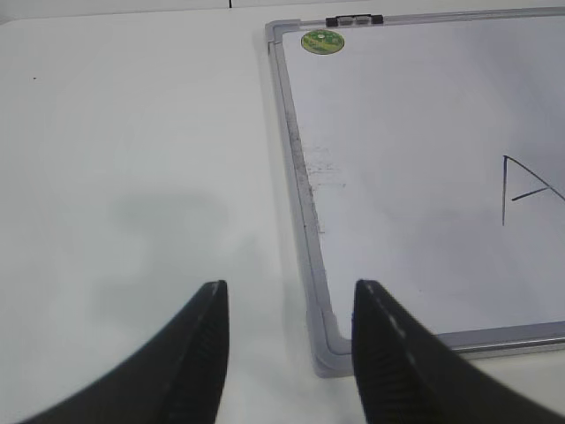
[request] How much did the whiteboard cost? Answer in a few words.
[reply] Can't tell from the photo.
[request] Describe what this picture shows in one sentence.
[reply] A whiteboard with a grey frame, a green oval sticker and a few black marks lies on a pale surface, with two dark gripper fingers at the bottom of the view.
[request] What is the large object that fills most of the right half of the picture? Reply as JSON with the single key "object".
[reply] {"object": "whiteboard"}
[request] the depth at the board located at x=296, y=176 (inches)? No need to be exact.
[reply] 16 inches
